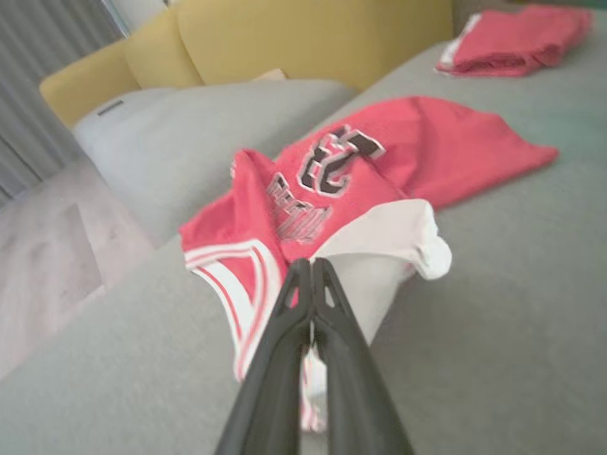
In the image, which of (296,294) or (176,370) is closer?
(296,294)

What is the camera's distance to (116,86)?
2388 millimetres

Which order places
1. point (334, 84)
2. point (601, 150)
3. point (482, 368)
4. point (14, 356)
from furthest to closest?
point (14, 356) → point (334, 84) → point (601, 150) → point (482, 368)

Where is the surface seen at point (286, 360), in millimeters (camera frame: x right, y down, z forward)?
(-4, 30, 67)

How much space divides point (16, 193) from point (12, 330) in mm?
2479

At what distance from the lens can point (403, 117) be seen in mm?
324

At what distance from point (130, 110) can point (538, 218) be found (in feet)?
5.503

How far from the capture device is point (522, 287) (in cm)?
18.9

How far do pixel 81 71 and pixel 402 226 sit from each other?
292.1cm

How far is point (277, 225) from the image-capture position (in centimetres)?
30.1

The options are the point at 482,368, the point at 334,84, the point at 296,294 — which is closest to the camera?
the point at 296,294

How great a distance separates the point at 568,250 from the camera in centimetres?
19.6

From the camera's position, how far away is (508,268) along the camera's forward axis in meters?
0.200

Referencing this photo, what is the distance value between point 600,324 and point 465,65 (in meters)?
0.392

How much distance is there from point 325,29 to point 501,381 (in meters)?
0.851

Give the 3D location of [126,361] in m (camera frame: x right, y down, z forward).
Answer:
(-0.151, 0.115, 0.258)

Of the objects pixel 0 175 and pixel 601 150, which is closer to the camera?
pixel 601 150

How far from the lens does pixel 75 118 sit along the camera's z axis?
7.748ft

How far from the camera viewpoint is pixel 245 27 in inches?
40.44

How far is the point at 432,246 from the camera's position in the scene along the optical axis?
5.76 inches

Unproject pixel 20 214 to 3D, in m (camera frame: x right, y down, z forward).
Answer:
(-2.155, -0.100, 2.319)

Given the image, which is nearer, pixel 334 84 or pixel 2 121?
pixel 334 84

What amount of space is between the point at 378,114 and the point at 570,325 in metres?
0.267
